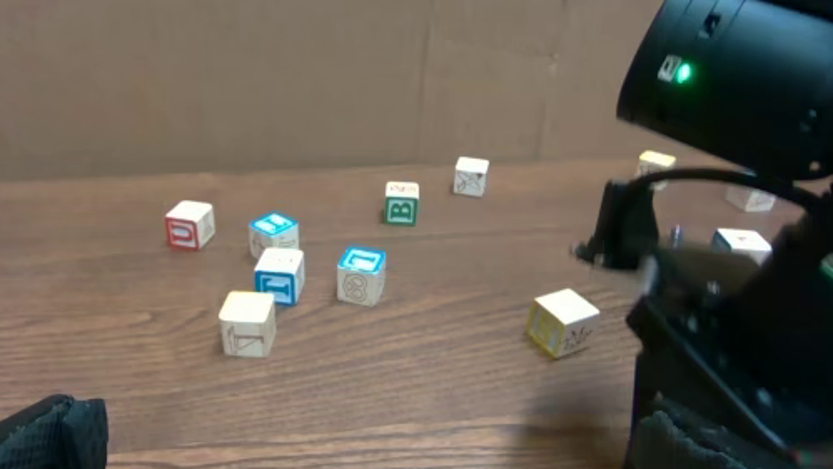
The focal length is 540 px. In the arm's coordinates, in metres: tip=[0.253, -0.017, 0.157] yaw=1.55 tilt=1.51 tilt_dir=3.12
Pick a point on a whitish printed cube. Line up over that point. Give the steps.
Whitish printed cube: pixel (563, 319)
Spot straight below the gripper: below the picture
Error right in the picture ≈ 0.140 m
Error up in the picture ≈ 0.205 m
Picture right, in the arm's axes = (cos(yaw), sin(yaw)) = (cos(1.55), sin(1.55)) = (0.021, 1.000)
Picture up, in the arm's axes = (-sin(yaw), cos(yaw)) = (-1.000, 0.021)
Move = error right * picture right + error up * picture up = 0.140 * (0.021, 1.000) + 0.205 * (-1.000, 0.021) = (-0.202, 0.144) m
Target = tip + move = (0.253, -0.017) + (-0.202, 0.144) = (0.051, 0.127) m
Distance to move = sqrt((-0.202)^2 + 0.144^2) = 0.248 m
Lined up already (within 0.02 m)? 0.248 >= 0.02, so no
